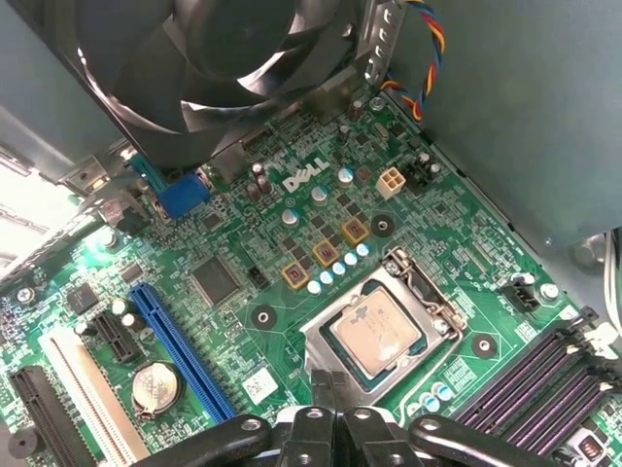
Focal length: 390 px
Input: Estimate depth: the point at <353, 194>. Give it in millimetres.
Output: 195 mm
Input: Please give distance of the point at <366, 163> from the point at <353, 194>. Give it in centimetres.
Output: 2 cm
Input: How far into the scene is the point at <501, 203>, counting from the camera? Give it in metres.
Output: 0.20 m
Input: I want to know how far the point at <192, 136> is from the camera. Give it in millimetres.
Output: 135 mm
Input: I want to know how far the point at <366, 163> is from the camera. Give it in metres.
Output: 0.20 m
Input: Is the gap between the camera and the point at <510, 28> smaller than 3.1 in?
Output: No
